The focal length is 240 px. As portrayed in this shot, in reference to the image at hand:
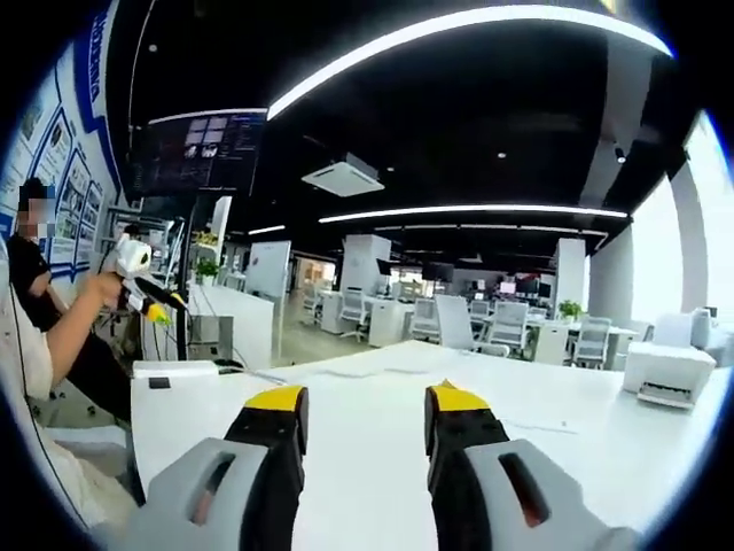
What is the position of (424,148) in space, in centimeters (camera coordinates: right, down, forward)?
(73.6, -164.1, 266.6)

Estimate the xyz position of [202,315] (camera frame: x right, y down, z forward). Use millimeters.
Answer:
(-1287, 283, 1568)

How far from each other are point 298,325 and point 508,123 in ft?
15.779

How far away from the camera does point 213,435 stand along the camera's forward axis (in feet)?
0.844

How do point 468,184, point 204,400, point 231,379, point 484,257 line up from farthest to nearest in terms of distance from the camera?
point 484,257 > point 468,184 > point 231,379 > point 204,400

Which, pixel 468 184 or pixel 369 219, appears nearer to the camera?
pixel 468 184

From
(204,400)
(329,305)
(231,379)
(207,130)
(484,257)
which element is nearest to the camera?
(204,400)

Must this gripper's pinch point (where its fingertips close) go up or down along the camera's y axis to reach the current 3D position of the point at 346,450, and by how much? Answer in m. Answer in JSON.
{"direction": "down", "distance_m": 0.211}

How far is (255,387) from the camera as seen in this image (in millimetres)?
465

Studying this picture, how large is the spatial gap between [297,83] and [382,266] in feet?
12.493

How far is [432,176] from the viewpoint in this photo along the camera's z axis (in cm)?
333.4

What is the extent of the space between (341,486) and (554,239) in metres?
6.039

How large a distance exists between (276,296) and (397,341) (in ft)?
7.269

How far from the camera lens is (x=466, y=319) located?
164.2 centimetres

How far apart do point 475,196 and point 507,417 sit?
4052 mm

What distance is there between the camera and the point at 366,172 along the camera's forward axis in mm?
3143

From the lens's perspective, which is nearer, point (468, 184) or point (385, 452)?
point (385, 452)

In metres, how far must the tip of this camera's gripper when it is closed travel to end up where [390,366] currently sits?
0.682

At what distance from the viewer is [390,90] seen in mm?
1744

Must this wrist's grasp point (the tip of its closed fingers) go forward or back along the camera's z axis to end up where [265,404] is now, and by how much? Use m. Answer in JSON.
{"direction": "back", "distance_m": 0.042}

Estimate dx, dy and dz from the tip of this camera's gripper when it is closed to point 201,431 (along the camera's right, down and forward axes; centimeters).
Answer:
(-26.9, 18.2, 12.7)

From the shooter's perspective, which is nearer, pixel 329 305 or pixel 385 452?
pixel 385 452

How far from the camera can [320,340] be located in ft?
12.631

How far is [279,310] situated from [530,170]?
3595 mm

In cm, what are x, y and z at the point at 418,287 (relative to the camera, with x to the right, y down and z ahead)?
(101.0, 16.7, 465.8)

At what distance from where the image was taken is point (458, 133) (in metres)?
2.224

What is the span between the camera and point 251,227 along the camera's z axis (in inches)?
191.17
